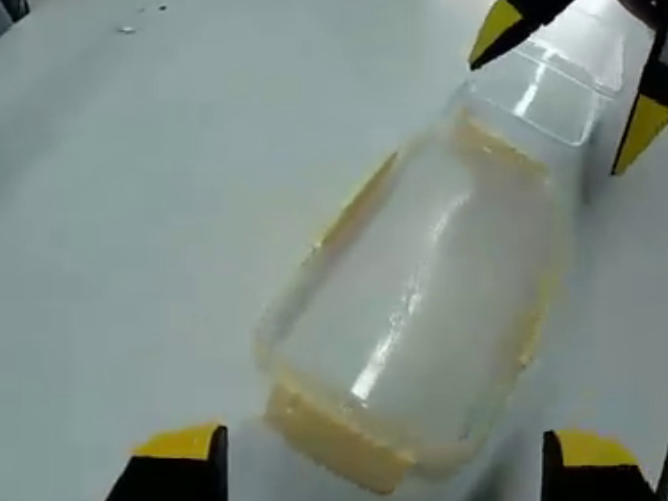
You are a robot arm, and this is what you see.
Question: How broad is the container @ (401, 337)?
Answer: 119 mm

